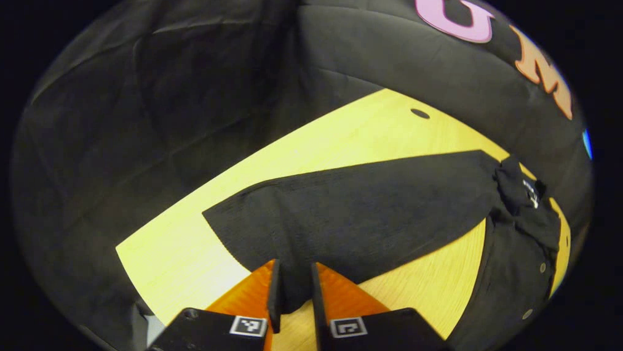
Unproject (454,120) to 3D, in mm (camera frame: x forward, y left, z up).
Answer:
(418, -402, 180)

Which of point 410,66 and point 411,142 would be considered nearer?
point 411,142

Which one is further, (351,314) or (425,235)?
(425,235)

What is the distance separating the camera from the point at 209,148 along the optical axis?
0.48m

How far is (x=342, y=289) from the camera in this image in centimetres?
9.3

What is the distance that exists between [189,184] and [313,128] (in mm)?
399

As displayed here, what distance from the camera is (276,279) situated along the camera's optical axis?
0.330ft

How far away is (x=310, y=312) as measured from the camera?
0.11 metres

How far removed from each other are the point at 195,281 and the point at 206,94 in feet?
1.54

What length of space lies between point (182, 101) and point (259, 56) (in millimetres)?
287

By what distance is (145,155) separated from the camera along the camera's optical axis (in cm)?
31.7

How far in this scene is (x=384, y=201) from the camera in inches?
7.44

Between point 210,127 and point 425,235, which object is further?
point 210,127

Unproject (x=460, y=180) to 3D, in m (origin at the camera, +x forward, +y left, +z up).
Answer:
(0.226, -0.221, -0.005)

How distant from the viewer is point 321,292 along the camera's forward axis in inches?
3.52

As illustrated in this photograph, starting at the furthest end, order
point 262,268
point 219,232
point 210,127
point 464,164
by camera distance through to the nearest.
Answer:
point 210,127 → point 464,164 → point 219,232 → point 262,268

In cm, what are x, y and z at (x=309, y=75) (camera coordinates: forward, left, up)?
(67.4, 0.1, 44.7)

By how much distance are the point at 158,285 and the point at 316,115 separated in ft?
2.63

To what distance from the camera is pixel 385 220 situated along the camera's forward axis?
0.567 ft

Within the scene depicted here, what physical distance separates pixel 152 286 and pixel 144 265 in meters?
0.03

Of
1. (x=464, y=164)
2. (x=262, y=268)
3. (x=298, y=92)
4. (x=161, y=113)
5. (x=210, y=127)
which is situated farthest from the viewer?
(x=298, y=92)

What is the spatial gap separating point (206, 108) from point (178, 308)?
487 mm

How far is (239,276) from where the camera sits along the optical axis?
0.12 metres
